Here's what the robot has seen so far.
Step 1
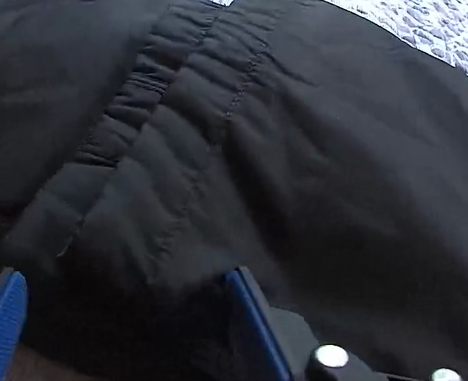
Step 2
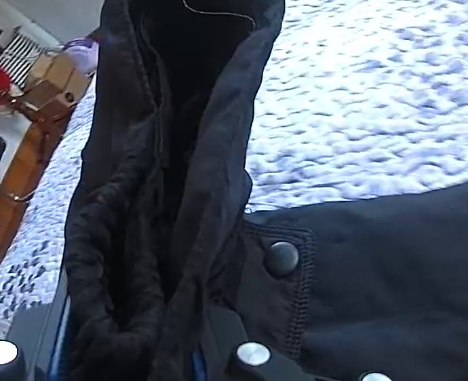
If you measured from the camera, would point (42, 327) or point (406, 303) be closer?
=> Point (42, 327).
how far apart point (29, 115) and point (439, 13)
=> 91 inches.
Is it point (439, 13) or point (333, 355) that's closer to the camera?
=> Point (333, 355).
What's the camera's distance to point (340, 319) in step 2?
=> 10 inches.
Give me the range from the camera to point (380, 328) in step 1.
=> 5 inches.
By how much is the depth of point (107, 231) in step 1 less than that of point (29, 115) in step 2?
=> 82 inches.
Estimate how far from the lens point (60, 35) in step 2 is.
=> 103 inches.
